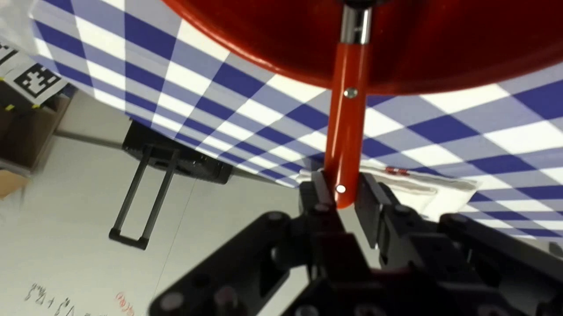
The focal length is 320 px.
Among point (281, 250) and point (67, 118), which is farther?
point (67, 118)

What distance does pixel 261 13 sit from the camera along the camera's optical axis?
161 millimetres

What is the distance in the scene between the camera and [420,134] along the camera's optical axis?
0.285 m

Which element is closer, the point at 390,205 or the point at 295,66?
the point at 390,205

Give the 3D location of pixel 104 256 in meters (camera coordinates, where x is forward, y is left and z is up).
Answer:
(1.486, 0.813, -0.457)

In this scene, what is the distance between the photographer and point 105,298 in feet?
4.652

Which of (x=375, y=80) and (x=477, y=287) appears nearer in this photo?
(x=477, y=287)

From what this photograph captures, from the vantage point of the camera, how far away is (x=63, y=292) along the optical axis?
4.823 feet

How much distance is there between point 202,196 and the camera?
1.466m

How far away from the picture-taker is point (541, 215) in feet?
1.286

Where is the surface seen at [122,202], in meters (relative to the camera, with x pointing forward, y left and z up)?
(1.566, 0.770, -0.215)

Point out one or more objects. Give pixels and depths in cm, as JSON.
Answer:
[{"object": "red-orange handle", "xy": [347, 118], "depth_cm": 14.8}]

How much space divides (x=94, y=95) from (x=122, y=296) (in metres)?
1.259

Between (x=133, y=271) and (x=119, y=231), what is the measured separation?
32.6 cm

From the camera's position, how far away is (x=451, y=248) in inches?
3.92

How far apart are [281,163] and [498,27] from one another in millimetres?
379

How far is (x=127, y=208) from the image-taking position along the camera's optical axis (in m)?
1.216

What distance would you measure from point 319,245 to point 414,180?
0.302 meters
